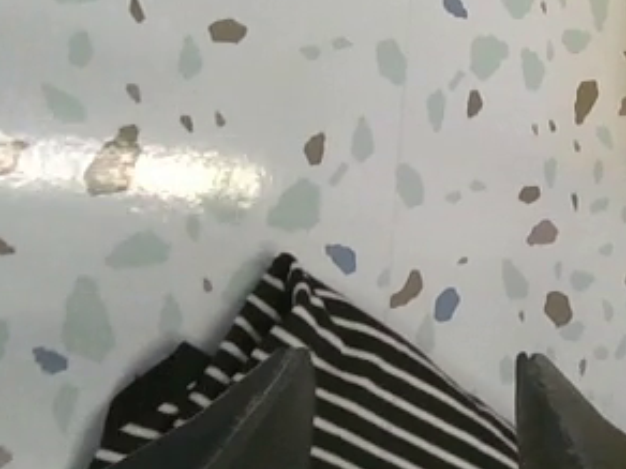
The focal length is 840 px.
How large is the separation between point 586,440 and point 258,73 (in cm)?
22.7

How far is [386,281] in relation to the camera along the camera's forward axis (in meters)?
0.335

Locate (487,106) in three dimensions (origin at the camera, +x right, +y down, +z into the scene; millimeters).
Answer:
(76, -56, 358)

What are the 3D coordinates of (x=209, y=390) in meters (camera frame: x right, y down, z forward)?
(-0.033, 0.051, 0.284)

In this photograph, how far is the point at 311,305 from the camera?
30.4cm

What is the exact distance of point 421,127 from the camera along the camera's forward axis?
34.0cm

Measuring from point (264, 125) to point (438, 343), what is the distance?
0.119 meters

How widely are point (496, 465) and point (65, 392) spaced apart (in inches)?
7.05

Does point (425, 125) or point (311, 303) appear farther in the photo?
point (425, 125)

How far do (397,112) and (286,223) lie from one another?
0.067 metres

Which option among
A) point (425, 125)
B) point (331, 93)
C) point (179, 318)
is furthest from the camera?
point (425, 125)

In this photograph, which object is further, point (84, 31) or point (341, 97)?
point (341, 97)

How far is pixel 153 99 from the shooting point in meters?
0.283

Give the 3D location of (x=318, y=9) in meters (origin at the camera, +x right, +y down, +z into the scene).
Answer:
(0.003, -0.083, 0.312)

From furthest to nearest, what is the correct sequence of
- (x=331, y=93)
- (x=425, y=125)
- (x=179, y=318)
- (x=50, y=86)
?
(x=425, y=125), (x=331, y=93), (x=179, y=318), (x=50, y=86)

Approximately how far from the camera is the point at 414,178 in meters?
0.340

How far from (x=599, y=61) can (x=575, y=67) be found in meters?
0.019

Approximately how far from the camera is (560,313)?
38.9 cm

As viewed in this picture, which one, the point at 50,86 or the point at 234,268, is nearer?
the point at 50,86

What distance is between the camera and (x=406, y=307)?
340mm

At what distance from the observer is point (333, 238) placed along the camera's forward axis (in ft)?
1.050

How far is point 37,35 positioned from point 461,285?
0.189m

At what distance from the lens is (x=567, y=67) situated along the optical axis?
384mm
